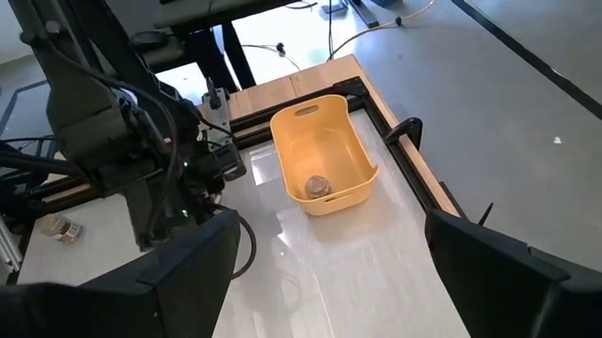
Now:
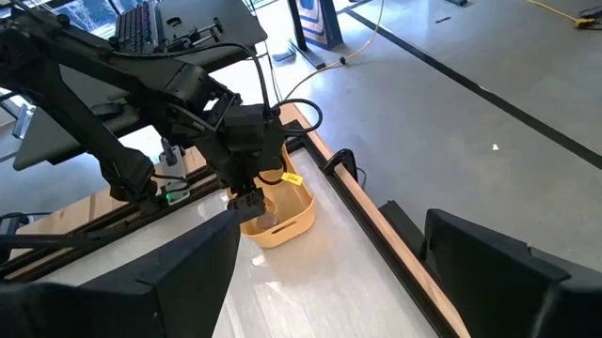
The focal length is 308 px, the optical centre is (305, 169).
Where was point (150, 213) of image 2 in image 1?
[190, 157]
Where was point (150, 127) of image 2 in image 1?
[194, 64]
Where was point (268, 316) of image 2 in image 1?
[308, 290]
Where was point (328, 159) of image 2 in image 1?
[394, 126]
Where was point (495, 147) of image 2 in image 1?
[557, 141]
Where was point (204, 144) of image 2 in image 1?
moved
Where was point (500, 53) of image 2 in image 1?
[586, 32]
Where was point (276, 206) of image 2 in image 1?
[328, 171]
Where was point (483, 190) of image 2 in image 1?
[534, 184]
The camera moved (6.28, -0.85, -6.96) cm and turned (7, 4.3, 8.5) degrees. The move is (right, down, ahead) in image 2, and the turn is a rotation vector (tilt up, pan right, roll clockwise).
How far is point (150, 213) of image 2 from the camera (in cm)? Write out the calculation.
In image 1: (190, 157)
Lens distortion: small
Without the rotation = (190, 157) rotated by (-7, -4.3, -8.5) degrees = (164, 214)
Disparity in x = 164 - 150 = 14 px
Pixels from centre = 164 - 305 = -141 px
Depth = (focal length * move right - pixels from centre * move ahead) / disparity = (308 * 6.28 - (-141) * (-6.96)) / 14 = (1934.24 - 981.36) / 14 = 952.88 / 14 = 68.1 cm
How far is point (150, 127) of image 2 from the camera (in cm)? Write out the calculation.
In image 1: (194, 64)
Lens distortion: small
Without the rotation = (194, 64) rotated by (-7, -4.3, -8.5) degrees = (159, 121)
Disparity in x = 159 - 150 = 9 px, too small to triangulate
Depth ≈ 97.0 cm
